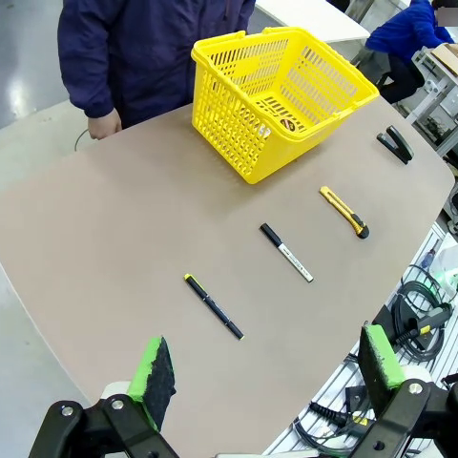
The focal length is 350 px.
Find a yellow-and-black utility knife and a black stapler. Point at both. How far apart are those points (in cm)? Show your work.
Yellow-and-black utility knife: pixel (345, 211), depth: about 72.4 cm
Black stapler: pixel (399, 143), depth: about 89.5 cm
Difference across the image: about 30.6 cm
Depth difference = 89.5 - 72.4 = 17.1 cm
Straight-line distance = sqrt(difference across the image^2 + depth difference^2) = sqrt(30.6^2 + 17.1^2) = 35.1 cm
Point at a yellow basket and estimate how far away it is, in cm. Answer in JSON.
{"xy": [310, 81], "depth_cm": 76.0}
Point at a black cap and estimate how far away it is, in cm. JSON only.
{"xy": [270, 234], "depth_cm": 62.8}
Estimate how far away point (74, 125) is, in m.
1.677
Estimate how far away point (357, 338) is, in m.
0.598
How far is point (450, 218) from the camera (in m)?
2.425
